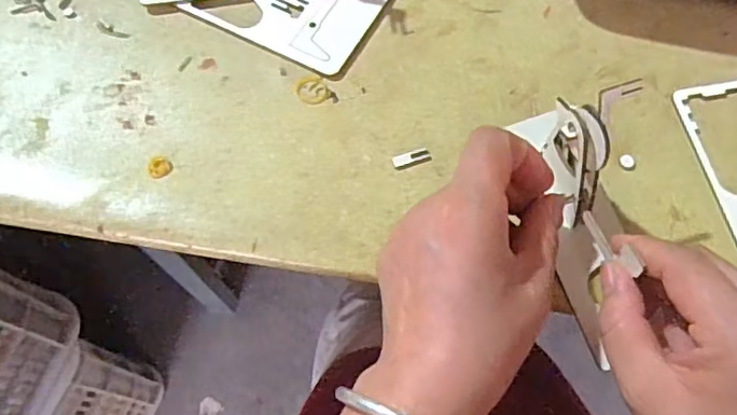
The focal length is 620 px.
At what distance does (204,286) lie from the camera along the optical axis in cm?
105.9

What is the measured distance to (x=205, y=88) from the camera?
394 millimetres

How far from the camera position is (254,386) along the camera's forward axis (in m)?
1.049

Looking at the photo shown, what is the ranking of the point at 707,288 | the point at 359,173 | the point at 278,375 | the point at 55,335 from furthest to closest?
the point at 278,375
the point at 55,335
the point at 359,173
the point at 707,288

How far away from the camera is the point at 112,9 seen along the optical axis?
42.3cm

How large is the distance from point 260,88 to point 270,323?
0.735 meters

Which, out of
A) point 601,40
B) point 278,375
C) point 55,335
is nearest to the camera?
point 601,40

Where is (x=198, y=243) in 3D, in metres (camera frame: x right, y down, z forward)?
(-0.093, 0.019, 0.352)

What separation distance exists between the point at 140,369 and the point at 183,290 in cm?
14.5

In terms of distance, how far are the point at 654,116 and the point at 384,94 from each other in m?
0.173

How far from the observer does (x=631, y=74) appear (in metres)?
0.394

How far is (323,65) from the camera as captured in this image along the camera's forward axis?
0.397m

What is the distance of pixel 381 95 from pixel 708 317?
228 mm

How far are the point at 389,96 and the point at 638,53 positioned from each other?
17.0 cm

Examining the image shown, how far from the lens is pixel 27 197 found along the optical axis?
36.3 centimetres

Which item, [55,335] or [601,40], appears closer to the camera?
[601,40]

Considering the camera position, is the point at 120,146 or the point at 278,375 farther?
the point at 278,375

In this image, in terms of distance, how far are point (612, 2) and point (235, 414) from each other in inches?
34.45

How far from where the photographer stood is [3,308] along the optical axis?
2.083 ft

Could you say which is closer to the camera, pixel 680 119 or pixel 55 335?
pixel 680 119

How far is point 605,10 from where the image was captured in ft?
1.374

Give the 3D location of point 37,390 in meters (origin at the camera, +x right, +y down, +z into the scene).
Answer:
(-0.373, 0.207, 0.734)

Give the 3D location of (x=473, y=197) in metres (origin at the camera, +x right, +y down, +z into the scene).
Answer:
(0.045, -0.004, 0.261)
